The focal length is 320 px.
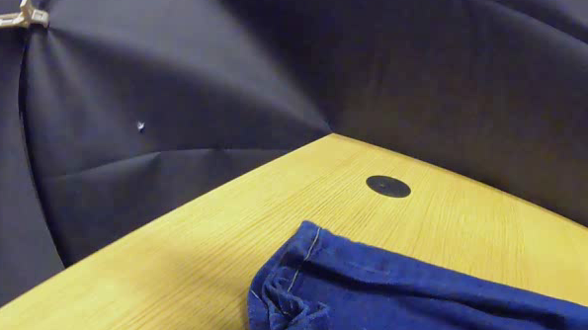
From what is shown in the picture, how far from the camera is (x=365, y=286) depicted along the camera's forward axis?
0.188 m

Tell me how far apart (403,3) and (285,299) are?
38.4cm

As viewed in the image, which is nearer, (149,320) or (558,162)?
(149,320)

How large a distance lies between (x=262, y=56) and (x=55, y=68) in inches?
12.73

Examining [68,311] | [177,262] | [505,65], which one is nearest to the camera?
[68,311]

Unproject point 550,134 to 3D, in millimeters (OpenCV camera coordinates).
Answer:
(330, -64, 312)

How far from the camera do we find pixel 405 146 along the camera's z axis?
1.528ft

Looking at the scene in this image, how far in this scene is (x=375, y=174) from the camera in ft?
1.335

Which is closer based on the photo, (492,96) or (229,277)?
(229,277)

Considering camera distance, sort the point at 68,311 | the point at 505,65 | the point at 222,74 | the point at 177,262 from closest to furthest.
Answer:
1. the point at 68,311
2. the point at 177,262
3. the point at 505,65
4. the point at 222,74

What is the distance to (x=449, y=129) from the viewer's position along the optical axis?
0.405m

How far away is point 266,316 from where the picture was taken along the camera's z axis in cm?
15.9

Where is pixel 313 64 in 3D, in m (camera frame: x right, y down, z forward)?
(0.028, -0.171, 0.449)

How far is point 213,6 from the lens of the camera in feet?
1.411

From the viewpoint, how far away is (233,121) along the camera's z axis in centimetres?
52.9

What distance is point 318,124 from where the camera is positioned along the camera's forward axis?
0.529m

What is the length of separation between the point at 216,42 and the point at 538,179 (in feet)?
1.739

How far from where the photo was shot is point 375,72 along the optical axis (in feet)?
1.353

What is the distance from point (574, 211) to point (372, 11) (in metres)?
0.433

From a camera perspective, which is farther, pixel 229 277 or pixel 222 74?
pixel 222 74

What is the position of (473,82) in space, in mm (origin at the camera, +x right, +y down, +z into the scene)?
(222, -129, 343)

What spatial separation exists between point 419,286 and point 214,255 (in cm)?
15.1

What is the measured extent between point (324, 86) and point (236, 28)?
17.4 cm
